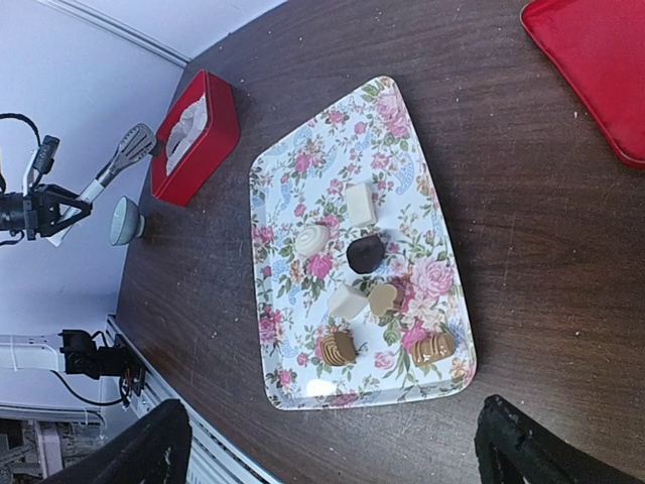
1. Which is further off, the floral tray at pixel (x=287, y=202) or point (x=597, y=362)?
The floral tray at pixel (x=287, y=202)
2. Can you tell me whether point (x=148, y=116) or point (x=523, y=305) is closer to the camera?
Point (x=523, y=305)
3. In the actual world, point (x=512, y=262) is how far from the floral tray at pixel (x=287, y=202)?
9.6 inches
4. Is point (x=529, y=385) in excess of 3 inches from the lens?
Yes
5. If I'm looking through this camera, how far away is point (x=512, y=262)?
8.6 inches
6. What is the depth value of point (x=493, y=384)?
8.2 inches
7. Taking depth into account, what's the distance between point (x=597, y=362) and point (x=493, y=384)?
3.0 inches
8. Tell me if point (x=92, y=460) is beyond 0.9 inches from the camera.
Yes
